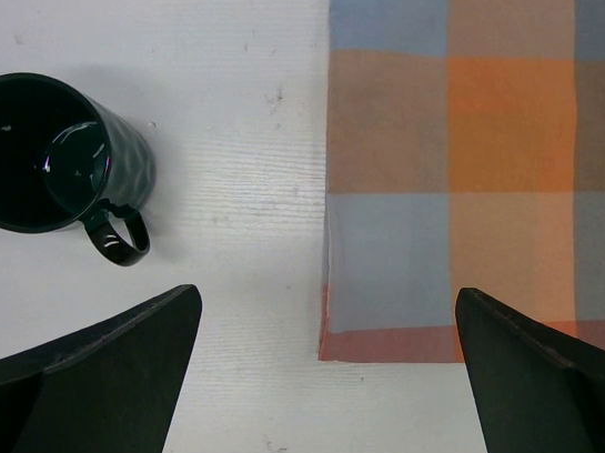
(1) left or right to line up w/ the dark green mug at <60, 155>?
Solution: left
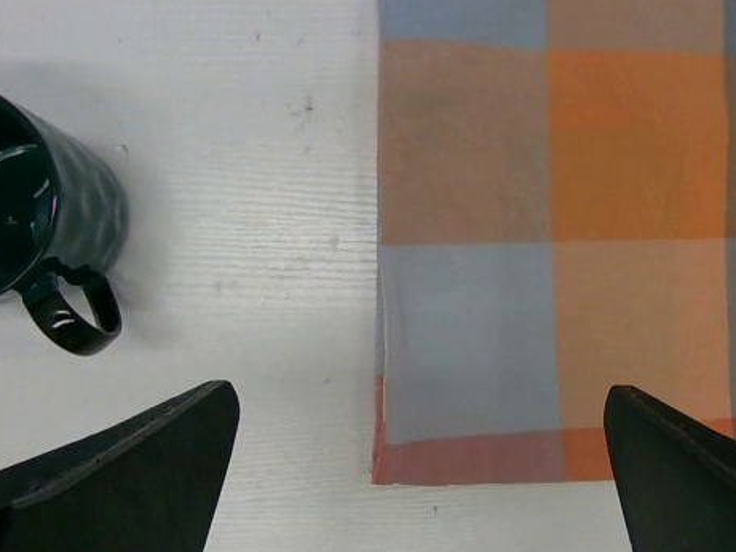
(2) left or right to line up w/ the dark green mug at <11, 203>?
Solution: left
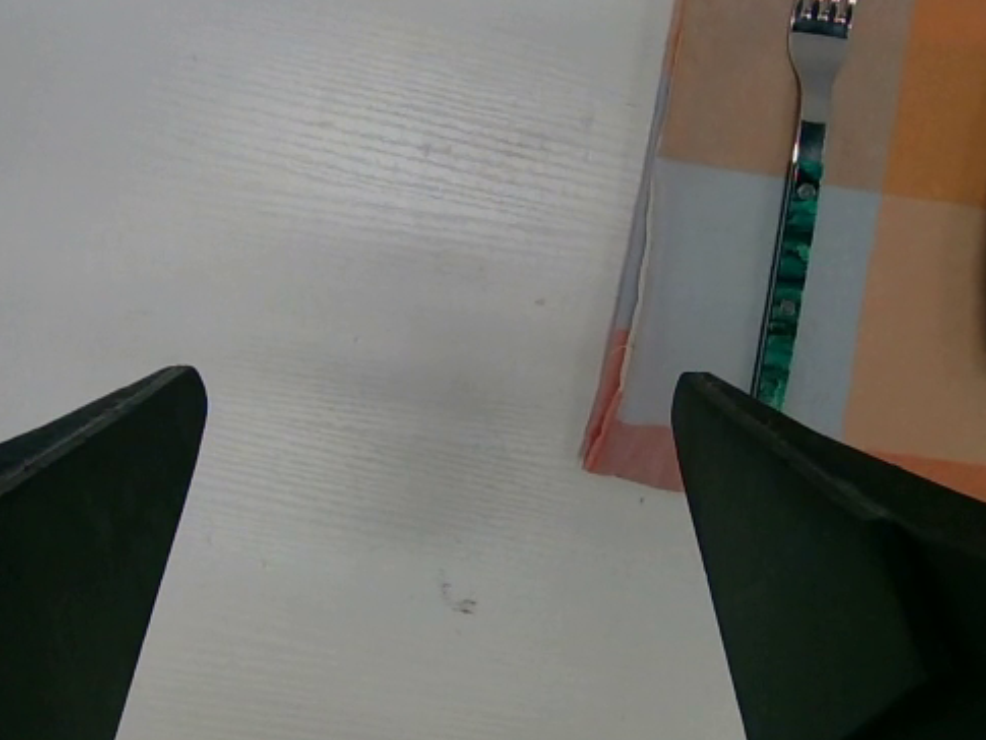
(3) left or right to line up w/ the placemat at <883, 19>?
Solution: right
